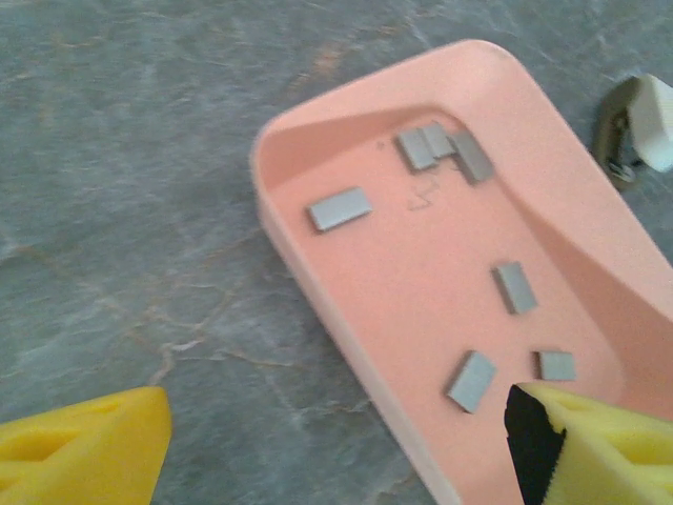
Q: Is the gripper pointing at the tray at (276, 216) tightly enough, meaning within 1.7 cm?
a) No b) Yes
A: a
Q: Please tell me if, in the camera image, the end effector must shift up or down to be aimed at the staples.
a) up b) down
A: a
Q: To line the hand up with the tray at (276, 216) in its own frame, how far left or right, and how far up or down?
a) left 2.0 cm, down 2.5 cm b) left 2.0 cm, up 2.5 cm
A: b
